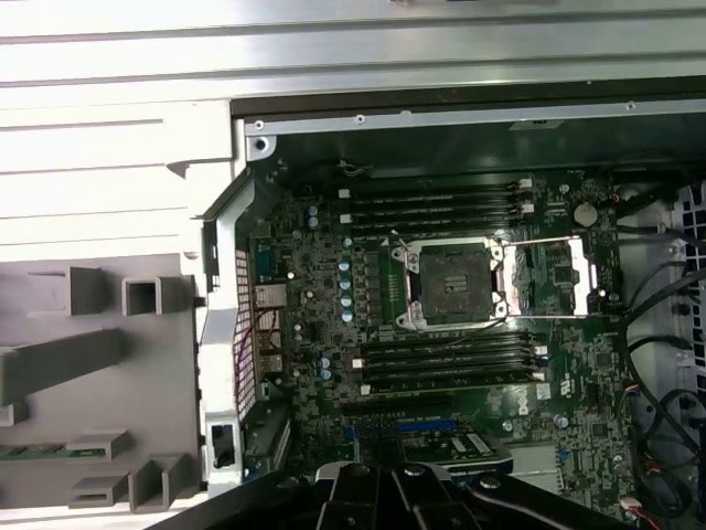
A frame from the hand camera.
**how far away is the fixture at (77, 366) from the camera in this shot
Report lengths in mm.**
315mm

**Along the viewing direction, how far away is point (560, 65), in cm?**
38.9cm

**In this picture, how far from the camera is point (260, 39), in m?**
0.387m

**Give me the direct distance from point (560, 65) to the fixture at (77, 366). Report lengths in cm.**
46.8cm

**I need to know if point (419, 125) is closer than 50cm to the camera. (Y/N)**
Y

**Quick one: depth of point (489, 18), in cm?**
39.0cm

